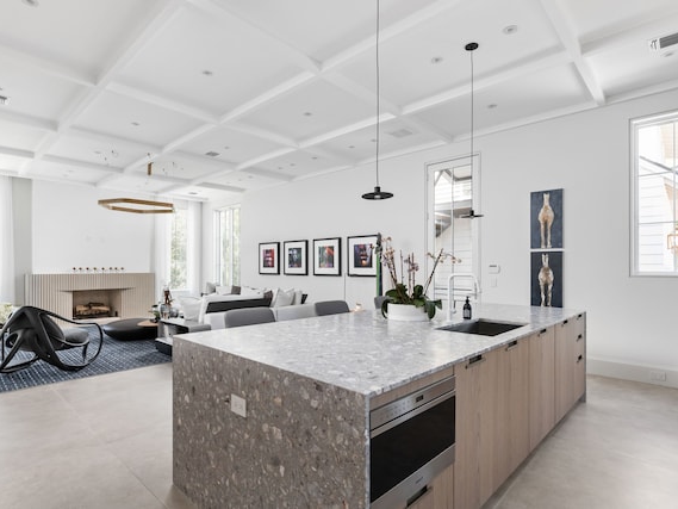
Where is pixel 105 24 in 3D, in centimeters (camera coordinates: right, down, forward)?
(-184, -181, 315)

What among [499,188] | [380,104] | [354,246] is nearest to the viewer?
[380,104]

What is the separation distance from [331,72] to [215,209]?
7.47 m

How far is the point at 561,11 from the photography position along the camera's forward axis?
3.03 metres

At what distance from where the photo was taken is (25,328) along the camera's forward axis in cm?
430

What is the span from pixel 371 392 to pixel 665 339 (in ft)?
14.6

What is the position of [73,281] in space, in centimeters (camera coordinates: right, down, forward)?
(-563, 58, 846)

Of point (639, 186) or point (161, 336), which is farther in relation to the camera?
point (161, 336)

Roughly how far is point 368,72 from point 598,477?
12.0ft

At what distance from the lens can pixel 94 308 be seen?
8.91m

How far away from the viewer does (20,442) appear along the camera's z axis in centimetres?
277

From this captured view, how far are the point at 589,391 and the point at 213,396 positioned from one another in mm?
3762

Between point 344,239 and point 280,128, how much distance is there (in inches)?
101

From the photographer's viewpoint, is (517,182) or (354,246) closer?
(517,182)

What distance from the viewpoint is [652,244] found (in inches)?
171

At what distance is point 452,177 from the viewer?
5950 mm

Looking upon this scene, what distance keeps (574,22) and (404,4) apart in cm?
145

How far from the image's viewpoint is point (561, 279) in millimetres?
4856

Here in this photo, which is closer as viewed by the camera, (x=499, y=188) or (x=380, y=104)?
(x=380, y=104)

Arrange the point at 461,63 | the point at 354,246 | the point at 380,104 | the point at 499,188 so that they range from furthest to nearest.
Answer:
the point at 354,246, the point at 499,188, the point at 380,104, the point at 461,63

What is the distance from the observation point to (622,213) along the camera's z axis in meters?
4.44

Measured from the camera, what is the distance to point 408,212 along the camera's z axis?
21.1 feet

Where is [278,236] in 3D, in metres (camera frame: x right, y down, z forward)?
(-1.32, -0.39, 8.72)
